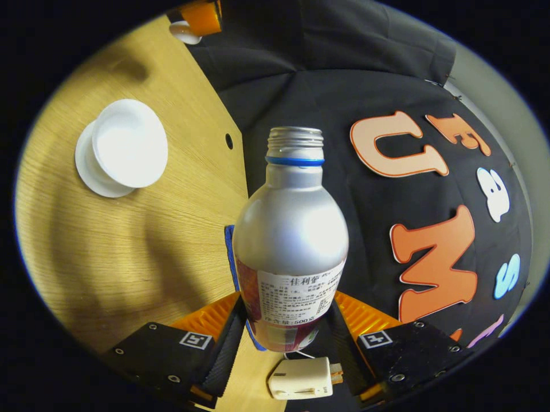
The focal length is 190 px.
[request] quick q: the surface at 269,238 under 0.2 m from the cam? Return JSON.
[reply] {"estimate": true}
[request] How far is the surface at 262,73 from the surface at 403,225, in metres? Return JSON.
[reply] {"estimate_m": 0.736}
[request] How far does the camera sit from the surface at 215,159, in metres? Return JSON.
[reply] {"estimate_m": 0.365}
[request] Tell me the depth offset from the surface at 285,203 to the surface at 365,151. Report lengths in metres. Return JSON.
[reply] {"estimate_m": 0.354}
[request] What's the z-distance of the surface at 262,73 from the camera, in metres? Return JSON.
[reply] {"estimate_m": 0.523}
